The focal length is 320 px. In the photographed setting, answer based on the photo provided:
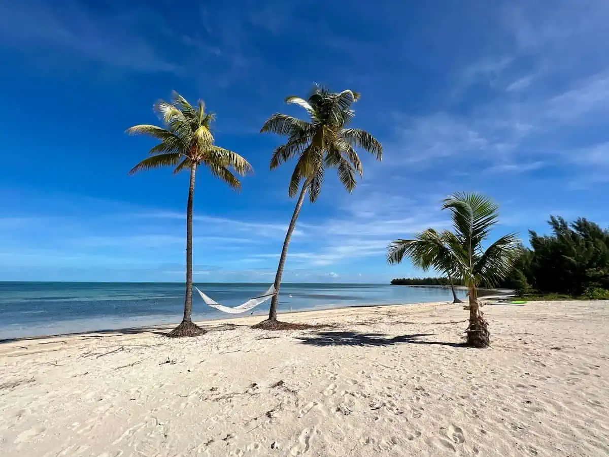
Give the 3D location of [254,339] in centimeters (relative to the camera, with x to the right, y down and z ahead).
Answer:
(-118, 262, 756)

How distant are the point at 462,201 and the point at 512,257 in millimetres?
1411

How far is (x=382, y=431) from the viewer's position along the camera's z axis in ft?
9.23

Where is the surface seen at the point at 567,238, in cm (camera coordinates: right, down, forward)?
(1640, 65, 2002)

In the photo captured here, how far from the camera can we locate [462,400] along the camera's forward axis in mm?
3338

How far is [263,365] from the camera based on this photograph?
16.5 feet

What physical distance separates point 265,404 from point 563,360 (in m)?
4.40

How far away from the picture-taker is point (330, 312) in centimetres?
1814

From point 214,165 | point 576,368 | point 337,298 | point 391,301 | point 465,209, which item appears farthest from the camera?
point 337,298

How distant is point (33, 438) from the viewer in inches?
118

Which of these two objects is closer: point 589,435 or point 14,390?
point 589,435

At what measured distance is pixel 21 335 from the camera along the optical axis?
11.0m

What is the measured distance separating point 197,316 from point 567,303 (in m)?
17.8

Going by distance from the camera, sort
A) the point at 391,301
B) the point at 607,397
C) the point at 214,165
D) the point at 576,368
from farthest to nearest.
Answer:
the point at 391,301 > the point at 214,165 > the point at 576,368 > the point at 607,397

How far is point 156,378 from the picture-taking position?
4547 millimetres

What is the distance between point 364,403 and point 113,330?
11.5m

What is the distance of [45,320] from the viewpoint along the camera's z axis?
50.2 feet

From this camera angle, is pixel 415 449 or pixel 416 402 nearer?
pixel 415 449

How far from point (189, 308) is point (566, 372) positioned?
8273mm

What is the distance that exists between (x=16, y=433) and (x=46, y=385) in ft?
5.22

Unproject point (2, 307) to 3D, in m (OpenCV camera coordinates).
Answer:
(-20.49, 5.36, 21.77)

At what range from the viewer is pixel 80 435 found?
3.03 metres

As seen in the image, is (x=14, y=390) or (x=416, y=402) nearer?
(x=416, y=402)
